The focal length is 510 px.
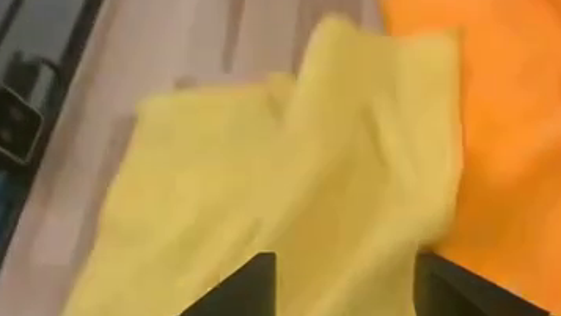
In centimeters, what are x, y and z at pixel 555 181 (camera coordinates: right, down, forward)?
(12.8, 1.1, 23.4)

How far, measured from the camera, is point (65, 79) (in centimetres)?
41.5

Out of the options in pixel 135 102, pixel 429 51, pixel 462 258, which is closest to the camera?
pixel 462 258

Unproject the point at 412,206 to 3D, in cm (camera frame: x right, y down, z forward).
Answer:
(6.6, 2.4, 25.2)

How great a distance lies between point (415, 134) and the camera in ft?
0.90

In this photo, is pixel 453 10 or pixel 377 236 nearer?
pixel 377 236

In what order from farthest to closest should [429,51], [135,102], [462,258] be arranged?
[135,102] > [429,51] > [462,258]

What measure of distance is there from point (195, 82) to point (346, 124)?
0.13m

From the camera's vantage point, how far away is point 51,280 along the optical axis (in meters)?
0.31

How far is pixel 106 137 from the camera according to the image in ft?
1.19

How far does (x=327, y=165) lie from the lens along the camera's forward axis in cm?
28.0

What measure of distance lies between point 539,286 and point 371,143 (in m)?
0.11

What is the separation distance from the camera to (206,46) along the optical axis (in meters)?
0.38

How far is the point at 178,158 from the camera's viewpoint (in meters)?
0.32

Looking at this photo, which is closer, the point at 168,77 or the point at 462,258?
the point at 462,258

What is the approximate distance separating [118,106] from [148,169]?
7.6 cm

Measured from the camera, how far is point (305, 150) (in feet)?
0.93

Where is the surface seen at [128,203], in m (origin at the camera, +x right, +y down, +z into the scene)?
(-0.093, 0.028, 0.313)

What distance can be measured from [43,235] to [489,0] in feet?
1.03

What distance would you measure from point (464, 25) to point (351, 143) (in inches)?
3.97

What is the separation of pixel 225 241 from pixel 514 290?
0.477ft

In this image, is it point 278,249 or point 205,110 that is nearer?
point 278,249

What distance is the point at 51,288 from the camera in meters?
0.30
